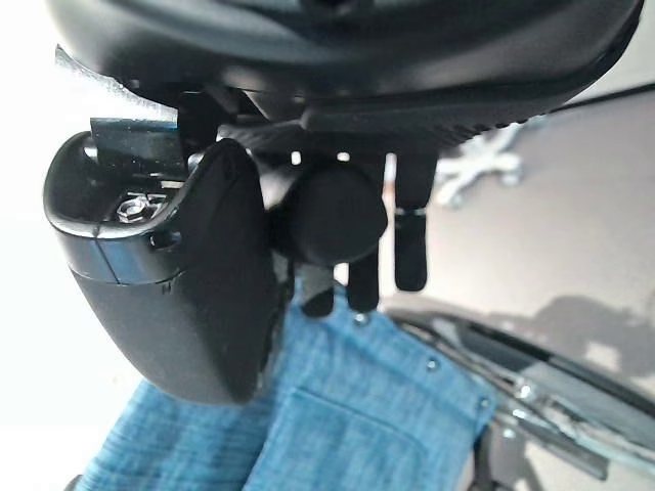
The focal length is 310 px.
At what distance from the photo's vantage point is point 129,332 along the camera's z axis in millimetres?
69

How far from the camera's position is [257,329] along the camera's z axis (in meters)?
0.088

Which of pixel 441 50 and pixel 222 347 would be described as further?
pixel 222 347

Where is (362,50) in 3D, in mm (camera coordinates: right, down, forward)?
(6, -32, 48)

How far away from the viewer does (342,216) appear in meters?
0.086

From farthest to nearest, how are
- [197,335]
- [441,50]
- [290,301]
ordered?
1. [290,301]
2. [197,335]
3. [441,50]

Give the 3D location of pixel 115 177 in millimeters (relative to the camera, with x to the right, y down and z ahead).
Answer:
(-43, -16, 63)

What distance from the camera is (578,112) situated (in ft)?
3.395

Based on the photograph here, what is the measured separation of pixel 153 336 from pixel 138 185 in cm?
3.3

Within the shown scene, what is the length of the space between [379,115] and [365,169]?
0.037 m

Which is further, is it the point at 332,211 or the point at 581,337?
the point at 581,337

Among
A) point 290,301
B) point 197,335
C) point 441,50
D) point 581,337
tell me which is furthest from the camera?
point 581,337

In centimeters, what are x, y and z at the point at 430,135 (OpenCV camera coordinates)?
(2.4, -2.8, 7.2)

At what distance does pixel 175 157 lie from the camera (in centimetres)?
6.0

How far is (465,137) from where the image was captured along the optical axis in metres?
0.073

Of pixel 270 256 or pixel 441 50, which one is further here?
pixel 270 256

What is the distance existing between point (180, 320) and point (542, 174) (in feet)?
4.050

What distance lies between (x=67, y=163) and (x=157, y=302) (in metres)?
0.033

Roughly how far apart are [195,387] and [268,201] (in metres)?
0.054

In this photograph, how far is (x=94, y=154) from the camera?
0.204ft

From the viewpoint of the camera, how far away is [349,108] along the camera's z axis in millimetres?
60

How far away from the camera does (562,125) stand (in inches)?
41.89

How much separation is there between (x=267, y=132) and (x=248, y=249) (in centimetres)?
3.0
